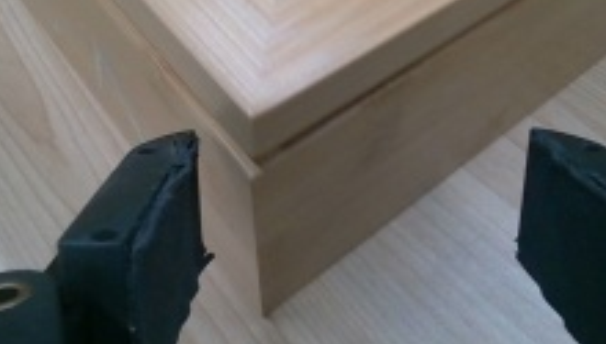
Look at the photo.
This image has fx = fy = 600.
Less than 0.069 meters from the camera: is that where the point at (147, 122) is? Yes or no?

No.

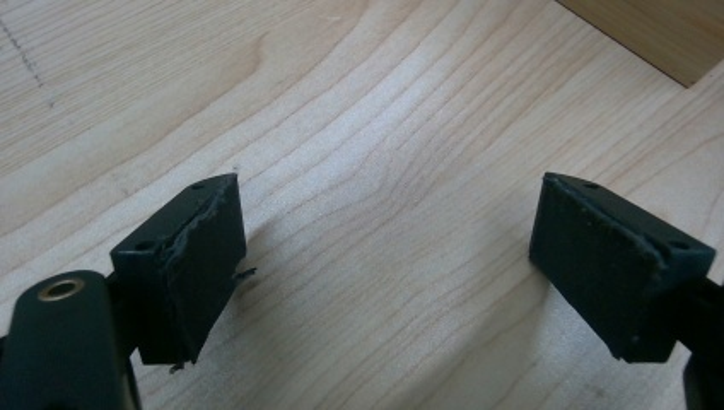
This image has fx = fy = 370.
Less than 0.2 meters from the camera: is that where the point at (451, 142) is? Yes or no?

Yes.

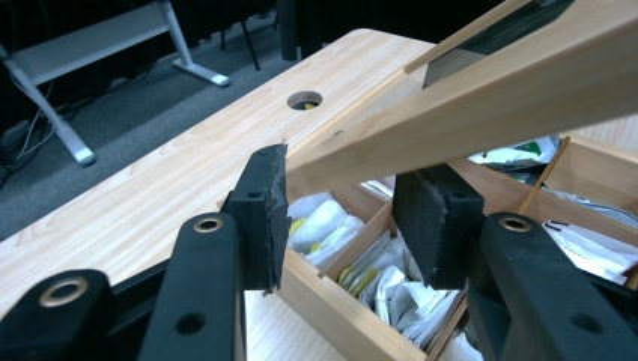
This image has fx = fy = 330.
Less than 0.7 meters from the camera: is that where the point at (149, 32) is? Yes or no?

No.

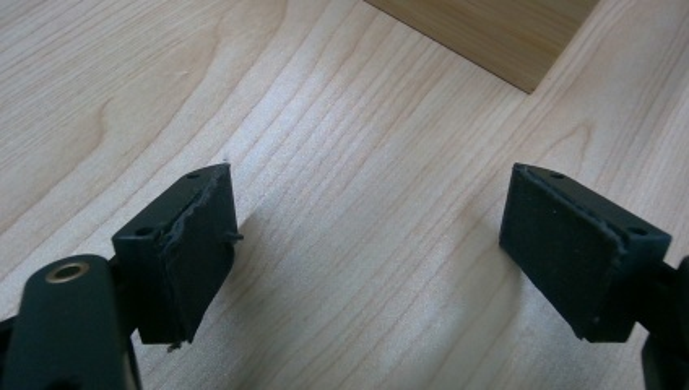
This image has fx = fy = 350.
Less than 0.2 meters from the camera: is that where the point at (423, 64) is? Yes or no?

Yes.

